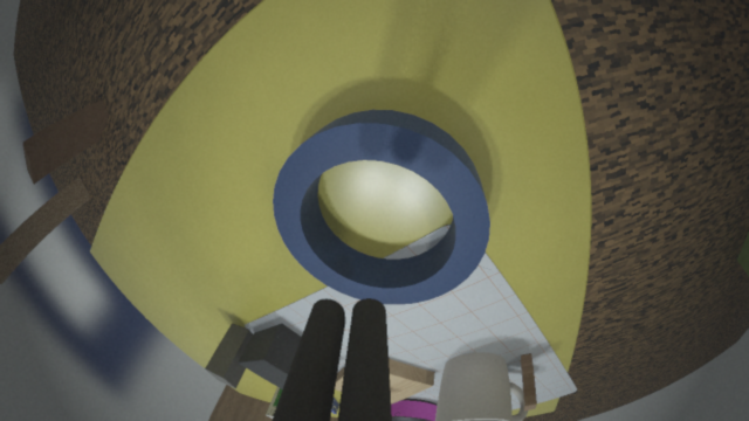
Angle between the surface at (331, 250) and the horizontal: 90 degrees
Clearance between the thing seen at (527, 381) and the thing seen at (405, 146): 15.0 cm
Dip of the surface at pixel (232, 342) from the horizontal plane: 90 degrees
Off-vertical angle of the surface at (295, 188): 90 degrees
